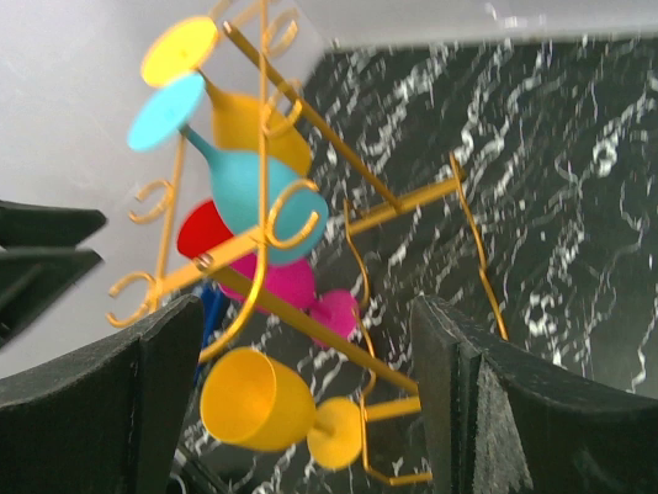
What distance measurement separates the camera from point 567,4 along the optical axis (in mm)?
620

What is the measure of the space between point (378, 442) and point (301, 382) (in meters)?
0.13

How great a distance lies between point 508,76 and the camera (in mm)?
651

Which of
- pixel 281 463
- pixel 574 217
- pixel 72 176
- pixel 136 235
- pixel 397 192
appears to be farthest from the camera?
pixel 136 235

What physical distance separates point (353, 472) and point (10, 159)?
594mm

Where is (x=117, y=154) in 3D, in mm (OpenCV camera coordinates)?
(-326, -142, 746)

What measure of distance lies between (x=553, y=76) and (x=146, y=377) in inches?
25.61

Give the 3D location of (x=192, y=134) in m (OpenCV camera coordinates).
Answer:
(-0.103, -0.084, 0.366)

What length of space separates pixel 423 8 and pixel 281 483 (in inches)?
27.65

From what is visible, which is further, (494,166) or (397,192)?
(397,192)

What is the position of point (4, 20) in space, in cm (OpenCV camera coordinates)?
(-41.1, -28.7, 61.0)

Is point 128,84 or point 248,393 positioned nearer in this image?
point 248,393

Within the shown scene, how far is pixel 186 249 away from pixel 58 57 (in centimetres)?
33.9

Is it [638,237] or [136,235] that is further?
[136,235]

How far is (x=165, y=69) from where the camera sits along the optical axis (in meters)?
0.40

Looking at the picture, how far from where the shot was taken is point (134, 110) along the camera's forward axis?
0.75 metres

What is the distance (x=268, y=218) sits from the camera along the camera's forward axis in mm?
237

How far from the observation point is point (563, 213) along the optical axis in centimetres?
51.2

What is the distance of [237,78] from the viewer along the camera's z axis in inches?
33.69

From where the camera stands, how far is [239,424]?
1.447 ft

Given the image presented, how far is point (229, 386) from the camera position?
0.45m

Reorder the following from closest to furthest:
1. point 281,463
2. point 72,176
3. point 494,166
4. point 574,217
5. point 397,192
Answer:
point 574,217, point 281,463, point 494,166, point 397,192, point 72,176

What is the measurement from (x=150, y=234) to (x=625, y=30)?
74.3 cm
